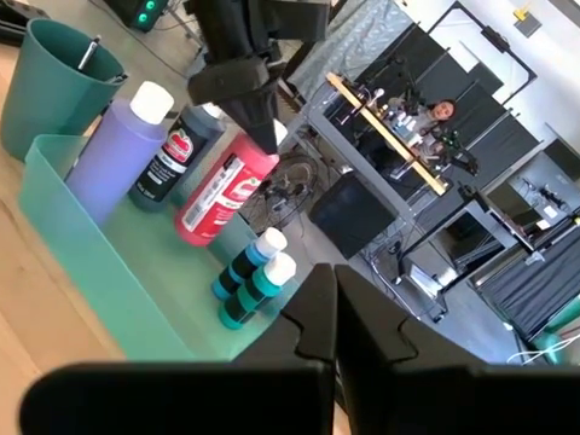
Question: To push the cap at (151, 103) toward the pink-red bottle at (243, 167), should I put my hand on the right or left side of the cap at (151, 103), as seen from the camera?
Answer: left

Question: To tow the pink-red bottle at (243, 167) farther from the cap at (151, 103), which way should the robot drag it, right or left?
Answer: right

